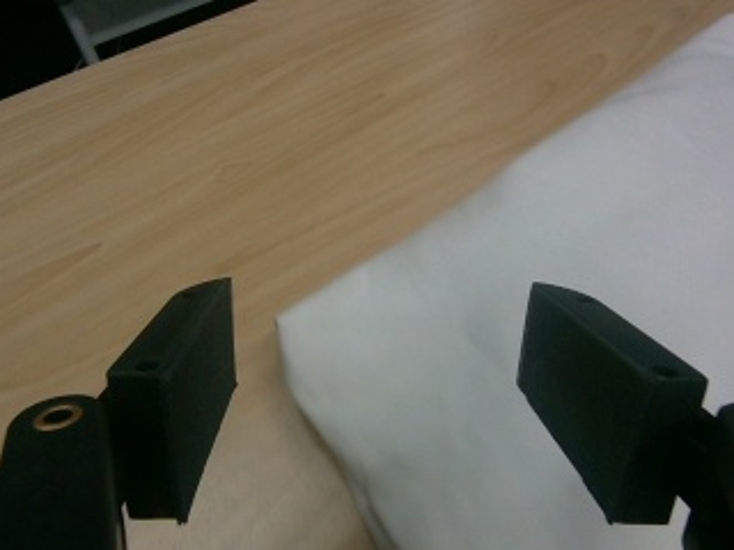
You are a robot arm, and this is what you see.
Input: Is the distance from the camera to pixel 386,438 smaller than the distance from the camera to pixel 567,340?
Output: No.
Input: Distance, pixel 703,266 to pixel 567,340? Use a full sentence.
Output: The distance of pixel 703,266 from pixel 567,340 is about 12.8cm.
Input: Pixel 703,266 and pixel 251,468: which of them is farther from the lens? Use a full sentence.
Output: Looking at pixel 703,266 and pixel 251,468, the one further back is pixel 703,266.
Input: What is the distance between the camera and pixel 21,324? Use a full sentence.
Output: The camera sees pixel 21,324 at a depth of 19.5cm.
